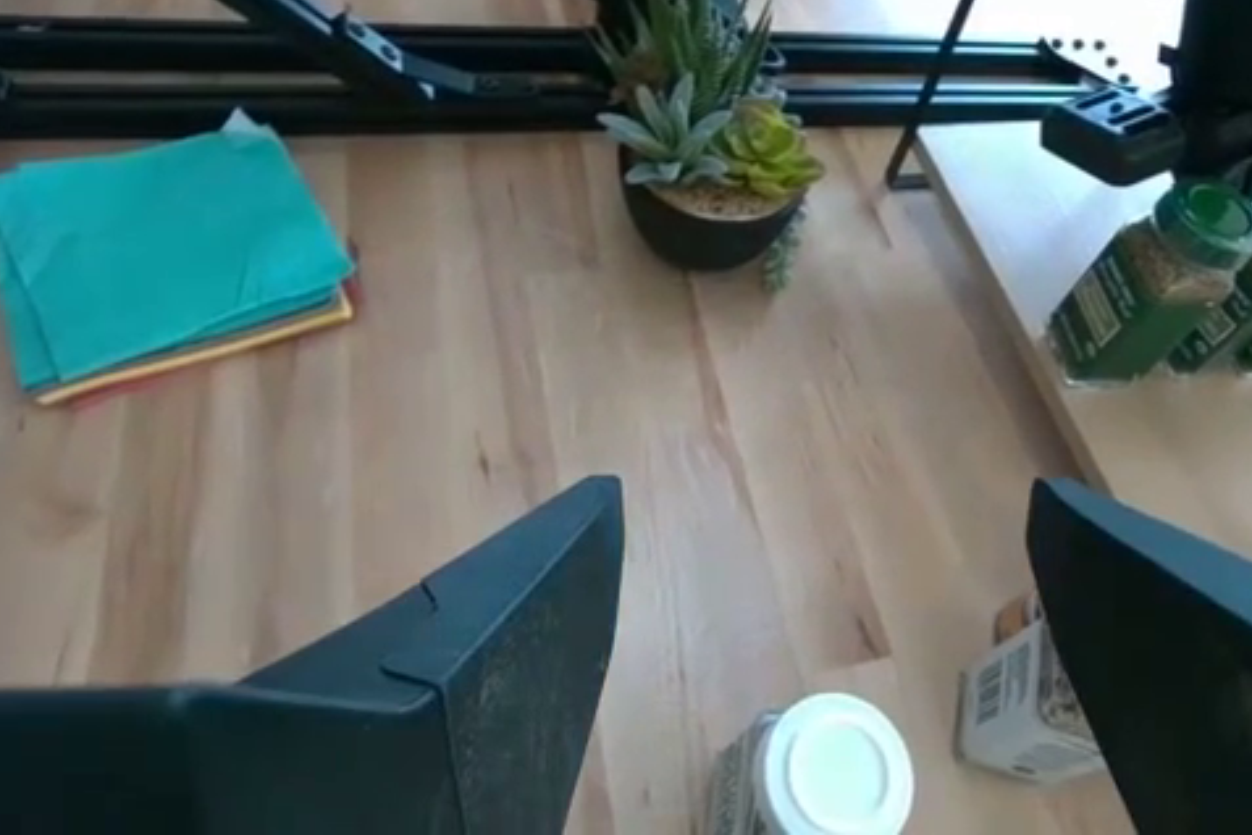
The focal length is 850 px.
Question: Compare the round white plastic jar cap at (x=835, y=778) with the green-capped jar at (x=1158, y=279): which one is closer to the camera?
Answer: the round white plastic jar cap

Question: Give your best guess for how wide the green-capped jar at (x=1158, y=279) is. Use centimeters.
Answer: 5.3cm

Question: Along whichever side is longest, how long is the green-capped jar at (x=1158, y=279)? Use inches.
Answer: 4.4in

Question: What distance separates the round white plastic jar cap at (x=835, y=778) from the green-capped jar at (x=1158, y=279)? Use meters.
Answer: 0.253m

